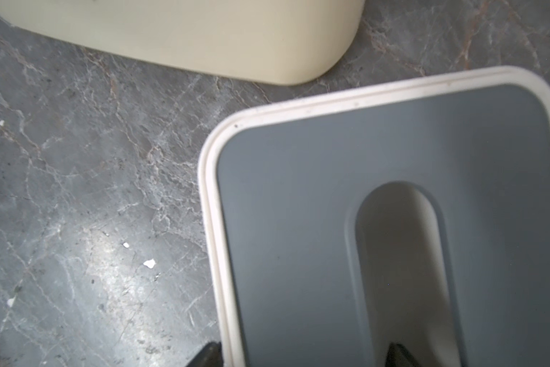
The top grey-lidded box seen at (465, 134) lies to the gripper's right.
The up/down move of the end effector in its own frame that lines it up with the top grey-lidded box is 7.5 centimeters up.
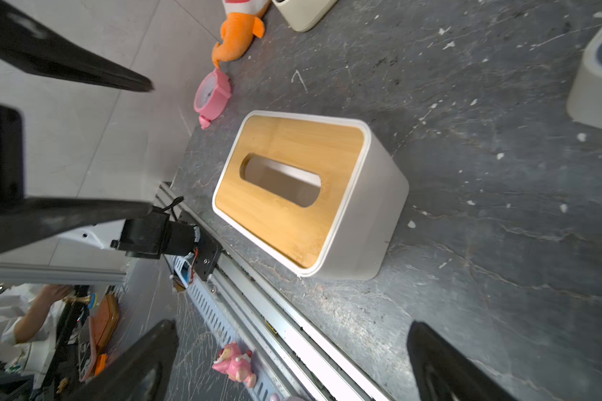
The pink figurine seen at (233, 363) lies to the gripper's left.
The up/down move of the end effector in its own frame that lines it up with the pink figurine seen at (233, 363) is 23.4 centimeters down.
